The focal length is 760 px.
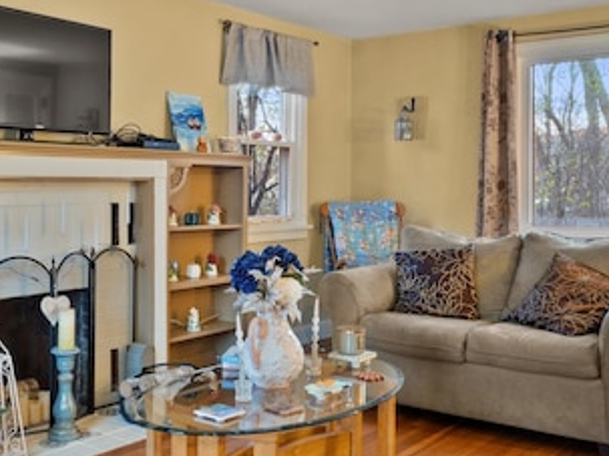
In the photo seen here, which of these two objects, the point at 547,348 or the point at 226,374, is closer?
the point at 226,374

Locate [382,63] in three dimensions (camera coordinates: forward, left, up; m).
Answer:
(6.19, -0.61, 1.32)

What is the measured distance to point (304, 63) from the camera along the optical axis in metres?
5.62

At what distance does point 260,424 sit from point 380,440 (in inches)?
29.8

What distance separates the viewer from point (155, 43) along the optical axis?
14.7 ft

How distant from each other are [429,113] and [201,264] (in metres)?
2.33

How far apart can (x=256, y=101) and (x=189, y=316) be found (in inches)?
69.1

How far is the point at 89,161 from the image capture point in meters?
3.64

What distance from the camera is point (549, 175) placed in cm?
567

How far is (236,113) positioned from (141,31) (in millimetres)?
1009

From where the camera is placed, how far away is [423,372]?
400 cm

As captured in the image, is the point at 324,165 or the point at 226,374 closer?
the point at 226,374

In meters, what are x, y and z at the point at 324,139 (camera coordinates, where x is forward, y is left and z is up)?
(6.08, -0.15, 0.70)

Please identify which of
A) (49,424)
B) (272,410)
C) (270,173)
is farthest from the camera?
(270,173)

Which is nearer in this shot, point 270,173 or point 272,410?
point 272,410

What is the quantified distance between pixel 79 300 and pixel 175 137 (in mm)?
1288

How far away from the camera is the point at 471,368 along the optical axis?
385 cm

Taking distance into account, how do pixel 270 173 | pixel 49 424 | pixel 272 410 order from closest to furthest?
pixel 272 410 → pixel 49 424 → pixel 270 173

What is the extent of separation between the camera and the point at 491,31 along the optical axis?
561 centimetres

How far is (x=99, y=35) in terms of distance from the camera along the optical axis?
3.91 metres

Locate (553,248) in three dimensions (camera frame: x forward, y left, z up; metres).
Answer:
(4.25, -1.31, -0.10)

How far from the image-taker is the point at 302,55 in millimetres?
5605

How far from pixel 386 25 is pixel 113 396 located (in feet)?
11.2
